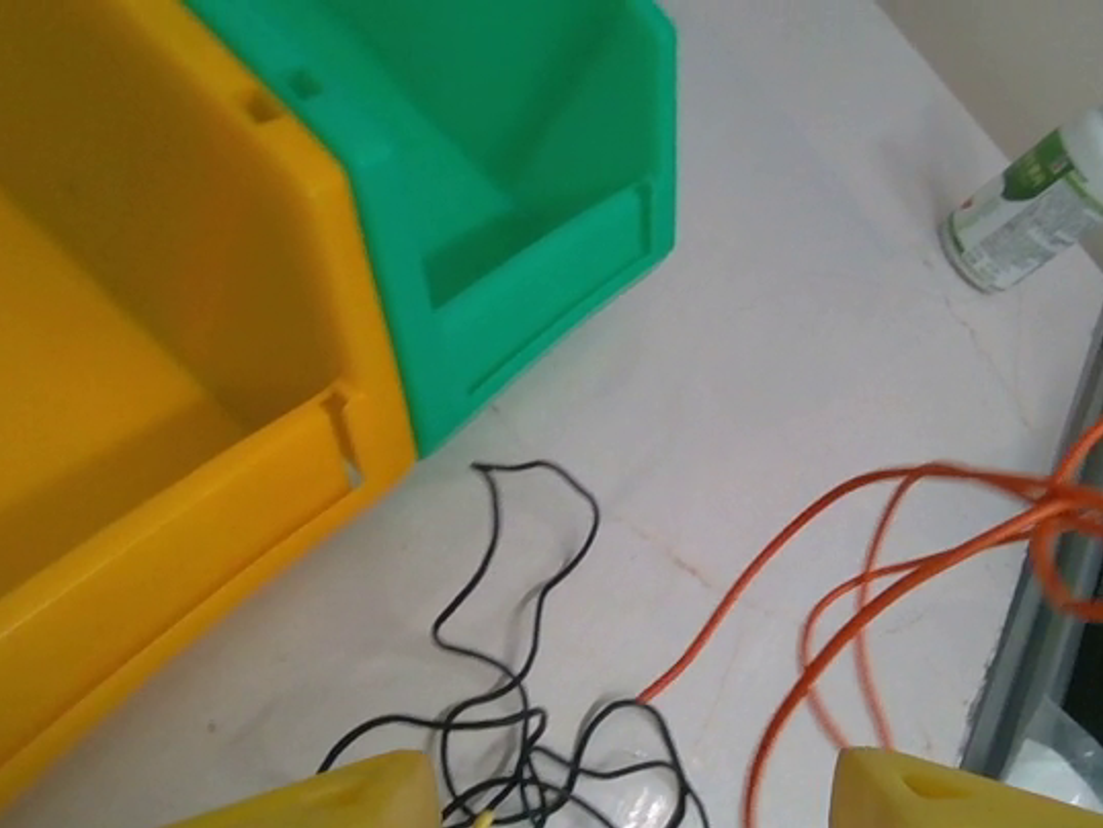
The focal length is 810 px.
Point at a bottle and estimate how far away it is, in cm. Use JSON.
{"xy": [1095, 164], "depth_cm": 35.6}
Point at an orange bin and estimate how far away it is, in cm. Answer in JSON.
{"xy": [183, 404], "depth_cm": 18.1}
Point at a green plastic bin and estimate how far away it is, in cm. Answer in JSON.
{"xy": [499, 132], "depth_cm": 24.7}
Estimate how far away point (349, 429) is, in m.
0.16
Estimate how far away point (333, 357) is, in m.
0.15
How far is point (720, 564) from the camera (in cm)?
25.3
